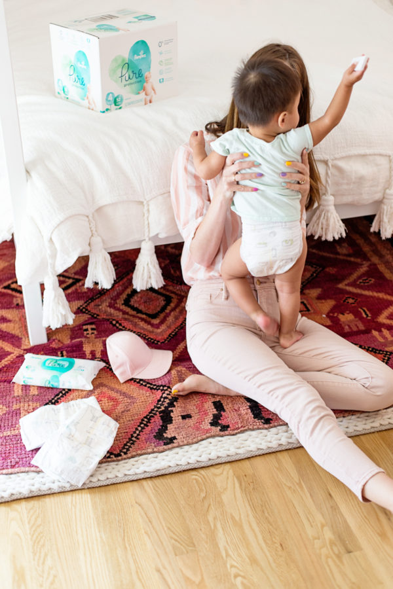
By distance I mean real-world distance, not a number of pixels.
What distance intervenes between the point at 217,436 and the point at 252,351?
206mm

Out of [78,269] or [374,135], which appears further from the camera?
[78,269]

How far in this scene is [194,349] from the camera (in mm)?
1467

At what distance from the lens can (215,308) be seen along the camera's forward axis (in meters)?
1.49

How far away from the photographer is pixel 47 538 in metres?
1.18

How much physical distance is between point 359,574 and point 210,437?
42 cm

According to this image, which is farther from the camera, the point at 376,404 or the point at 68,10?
the point at 68,10

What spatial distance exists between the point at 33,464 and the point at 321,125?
92 centimetres

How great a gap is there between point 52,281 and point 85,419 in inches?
13.6

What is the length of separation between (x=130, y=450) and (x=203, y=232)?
0.51 meters

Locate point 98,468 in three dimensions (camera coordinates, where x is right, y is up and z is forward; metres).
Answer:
(-0.21, -0.37, 1.31)

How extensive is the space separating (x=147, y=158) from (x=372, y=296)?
31.5 inches

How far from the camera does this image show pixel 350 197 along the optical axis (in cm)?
170

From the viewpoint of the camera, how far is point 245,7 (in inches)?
94.0

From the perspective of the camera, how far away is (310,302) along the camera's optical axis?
183 centimetres

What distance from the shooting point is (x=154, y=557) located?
1146 mm

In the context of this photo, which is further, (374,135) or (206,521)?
(374,135)

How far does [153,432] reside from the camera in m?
1.40

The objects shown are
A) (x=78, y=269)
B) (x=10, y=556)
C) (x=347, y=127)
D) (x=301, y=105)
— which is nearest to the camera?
(x=10, y=556)

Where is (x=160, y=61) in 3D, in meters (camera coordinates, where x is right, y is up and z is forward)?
(-0.10, 0.61, 1.64)

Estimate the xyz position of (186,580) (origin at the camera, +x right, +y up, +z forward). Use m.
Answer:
(-0.02, -0.51, 1.11)

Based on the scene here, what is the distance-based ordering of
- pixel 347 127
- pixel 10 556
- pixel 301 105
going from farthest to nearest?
pixel 347 127 > pixel 301 105 > pixel 10 556

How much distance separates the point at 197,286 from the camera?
1.55 meters
